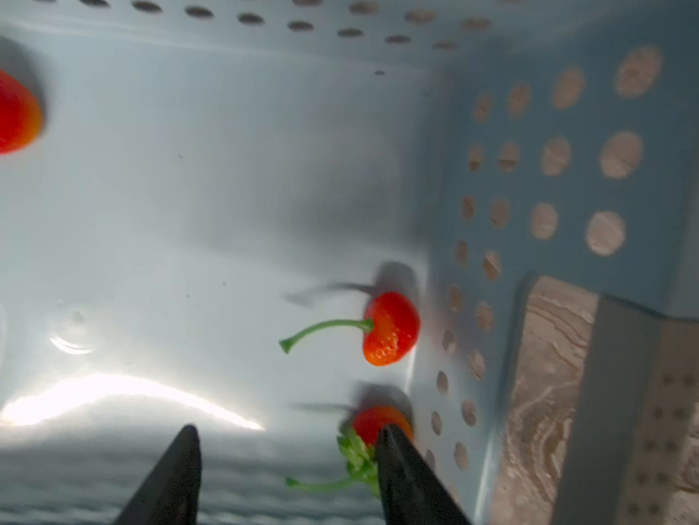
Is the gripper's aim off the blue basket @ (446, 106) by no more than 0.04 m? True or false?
false
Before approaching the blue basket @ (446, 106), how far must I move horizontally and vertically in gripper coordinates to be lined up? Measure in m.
0.056 to the right, 0.067 up
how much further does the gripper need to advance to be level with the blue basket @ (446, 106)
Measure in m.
0.083
